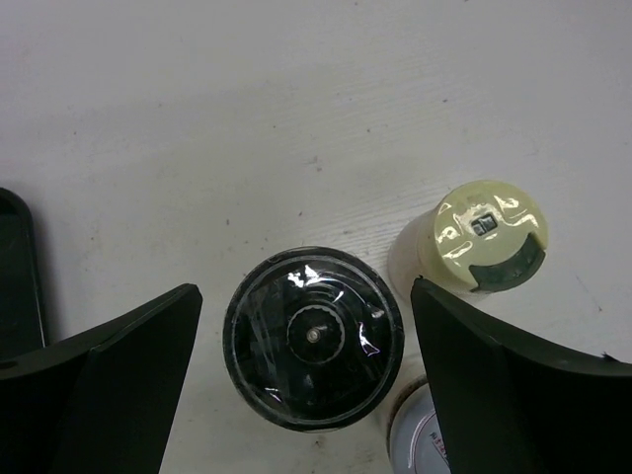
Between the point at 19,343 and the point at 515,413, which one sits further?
the point at 19,343

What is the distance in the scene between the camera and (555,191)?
26.6 cm

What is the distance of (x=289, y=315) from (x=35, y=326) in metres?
0.242

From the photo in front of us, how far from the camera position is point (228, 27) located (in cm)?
31.0

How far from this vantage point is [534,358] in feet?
0.240

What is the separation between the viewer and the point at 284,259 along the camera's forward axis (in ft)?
0.454

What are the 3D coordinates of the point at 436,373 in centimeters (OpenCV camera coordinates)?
(3.7, 4.1, 11.9)

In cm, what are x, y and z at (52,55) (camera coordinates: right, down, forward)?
(-21.9, -15.3, 31.8)

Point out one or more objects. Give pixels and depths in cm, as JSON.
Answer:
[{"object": "black-lidded bottle", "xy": [314, 351], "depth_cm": 13.1}, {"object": "pale-yellow-lidded bottle", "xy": [484, 237], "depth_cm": 15.9}, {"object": "tray", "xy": [15, 266], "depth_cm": 28.4}]

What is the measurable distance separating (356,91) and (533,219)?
0.179m

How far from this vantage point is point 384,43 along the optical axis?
0.975ft

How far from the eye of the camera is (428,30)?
29.7 cm

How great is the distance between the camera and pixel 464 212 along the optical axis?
16.1 centimetres

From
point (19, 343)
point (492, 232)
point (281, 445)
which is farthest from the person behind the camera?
point (19, 343)

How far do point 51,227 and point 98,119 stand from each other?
9.1 cm

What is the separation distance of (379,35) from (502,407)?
0.294 m

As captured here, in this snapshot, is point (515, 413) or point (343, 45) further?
point (343, 45)

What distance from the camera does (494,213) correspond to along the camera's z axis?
0.160 m
